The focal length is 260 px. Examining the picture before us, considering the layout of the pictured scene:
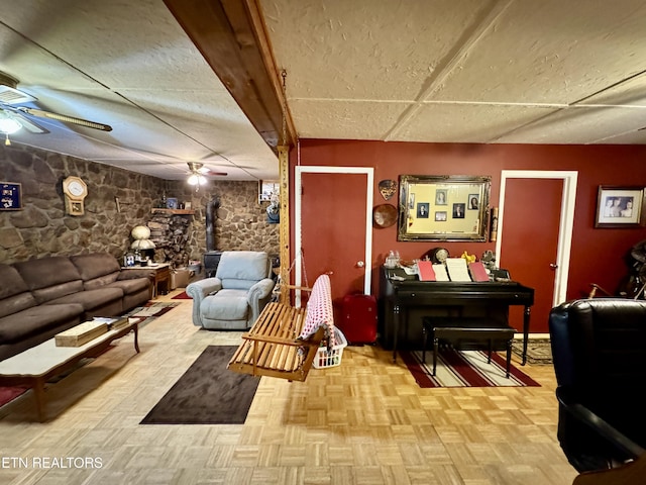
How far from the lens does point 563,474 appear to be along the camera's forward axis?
1.52 m

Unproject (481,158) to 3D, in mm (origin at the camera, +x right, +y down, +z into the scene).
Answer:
(1848, -980, 3033)

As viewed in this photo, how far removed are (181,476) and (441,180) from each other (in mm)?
3361

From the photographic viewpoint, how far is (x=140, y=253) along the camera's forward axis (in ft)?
16.6

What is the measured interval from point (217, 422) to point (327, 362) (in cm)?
108

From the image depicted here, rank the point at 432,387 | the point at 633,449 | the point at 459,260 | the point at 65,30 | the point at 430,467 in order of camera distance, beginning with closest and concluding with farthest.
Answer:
the point at 633,449 → the point at 65,30 → the point at 430,467 → the point at 432,387 → the point at 459,260

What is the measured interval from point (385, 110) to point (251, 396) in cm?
261

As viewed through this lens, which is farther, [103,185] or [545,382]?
[103,185]

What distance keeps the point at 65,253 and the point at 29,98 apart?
283 cm

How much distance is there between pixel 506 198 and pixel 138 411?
4119 mm

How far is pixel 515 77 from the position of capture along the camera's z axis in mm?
1604

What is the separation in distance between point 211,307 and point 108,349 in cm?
110

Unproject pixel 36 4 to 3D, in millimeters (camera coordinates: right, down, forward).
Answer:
(-1198, -995, 1093)

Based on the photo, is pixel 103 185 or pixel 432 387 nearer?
pixel 432 387

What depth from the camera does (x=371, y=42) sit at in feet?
4.27

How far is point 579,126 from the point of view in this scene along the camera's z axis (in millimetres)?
2432

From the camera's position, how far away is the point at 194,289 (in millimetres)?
3449

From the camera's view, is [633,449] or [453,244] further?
[453,244]

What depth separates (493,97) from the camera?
1.88 metres

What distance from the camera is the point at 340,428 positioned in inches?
72.0

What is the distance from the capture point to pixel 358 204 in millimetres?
3080

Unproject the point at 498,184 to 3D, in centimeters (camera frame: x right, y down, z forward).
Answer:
(205, -68, 305)

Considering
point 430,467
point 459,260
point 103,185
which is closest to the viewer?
point 430,467
